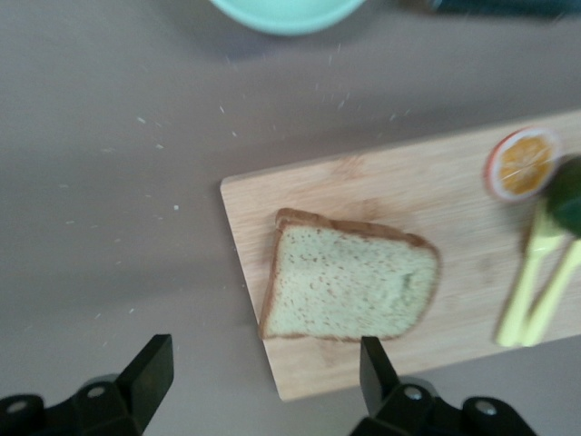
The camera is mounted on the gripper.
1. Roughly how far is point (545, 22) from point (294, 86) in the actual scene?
0.183 m or so.
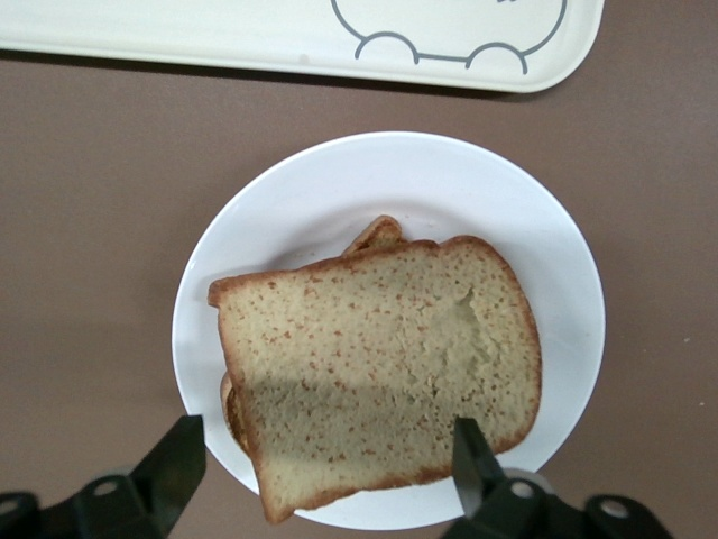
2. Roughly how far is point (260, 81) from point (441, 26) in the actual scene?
0.095 m or so.
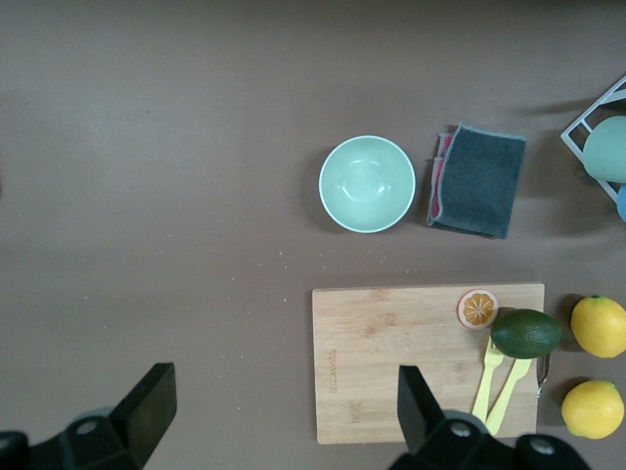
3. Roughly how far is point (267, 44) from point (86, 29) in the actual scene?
0.238 m or so.
